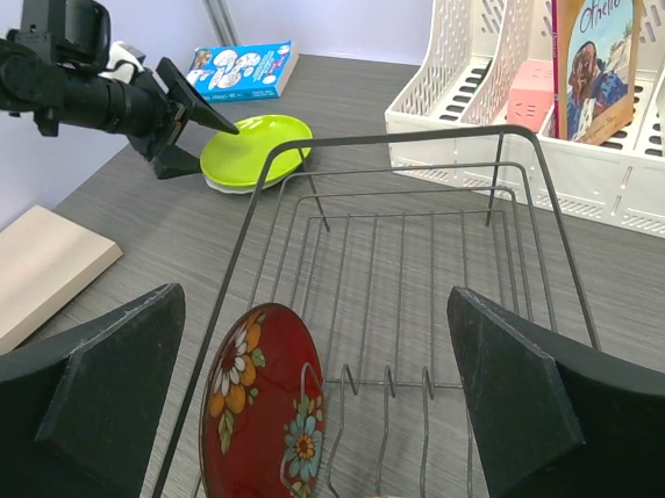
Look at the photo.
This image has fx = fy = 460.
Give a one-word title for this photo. Dishes
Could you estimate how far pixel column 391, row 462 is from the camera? Pixel column 391, row 462 is at a depth of 35.6 cm.
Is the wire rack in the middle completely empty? No, it holds something red.
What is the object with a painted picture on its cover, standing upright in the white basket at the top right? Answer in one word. Book
